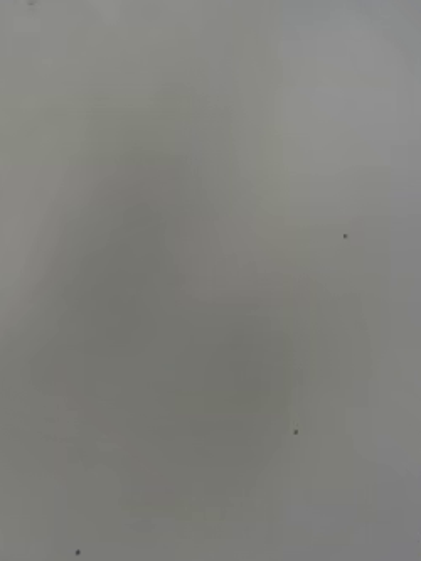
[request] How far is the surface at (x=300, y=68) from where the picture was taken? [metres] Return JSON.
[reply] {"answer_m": 0.281}
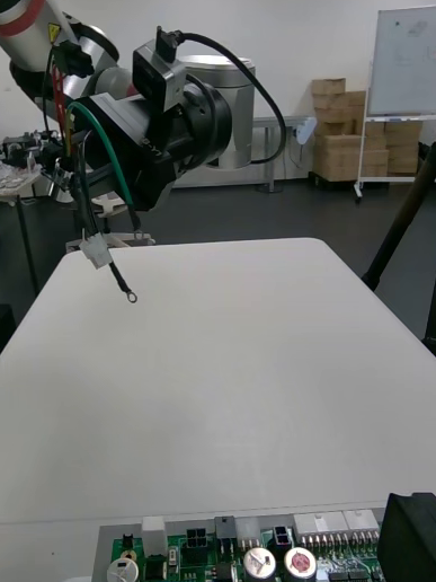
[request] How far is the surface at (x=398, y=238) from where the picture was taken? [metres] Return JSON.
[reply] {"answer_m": 1.254}
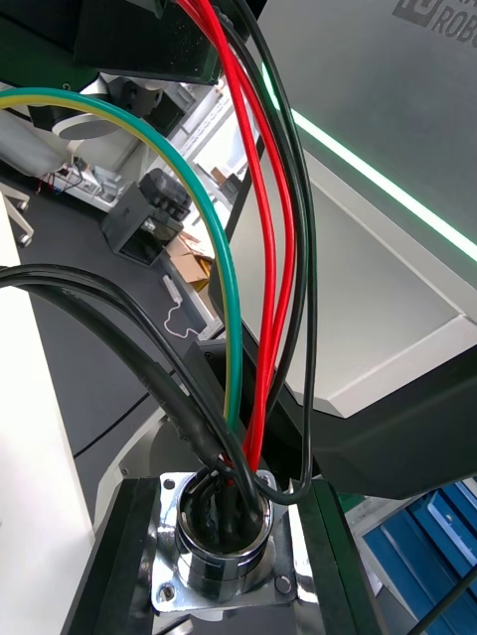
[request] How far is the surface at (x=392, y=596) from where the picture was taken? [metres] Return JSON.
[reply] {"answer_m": 1.525}
